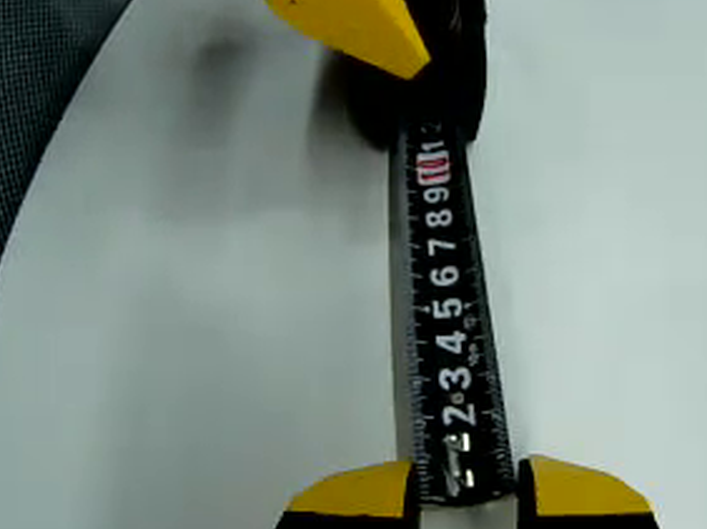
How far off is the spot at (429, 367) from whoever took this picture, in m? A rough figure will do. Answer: 0.13
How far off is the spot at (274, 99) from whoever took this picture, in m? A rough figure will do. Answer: 0.23
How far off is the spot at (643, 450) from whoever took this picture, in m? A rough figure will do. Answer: 0.12
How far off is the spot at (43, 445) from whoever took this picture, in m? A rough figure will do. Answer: 0.16
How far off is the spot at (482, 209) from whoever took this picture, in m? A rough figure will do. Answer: 0.18
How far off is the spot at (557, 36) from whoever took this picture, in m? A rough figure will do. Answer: 0.22
